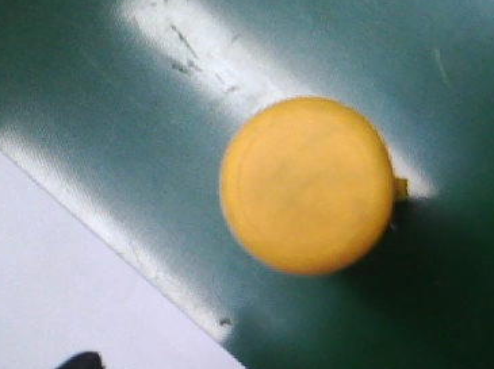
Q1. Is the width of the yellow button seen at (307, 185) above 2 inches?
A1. No

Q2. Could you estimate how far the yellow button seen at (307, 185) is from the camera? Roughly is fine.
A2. About 4 inches.

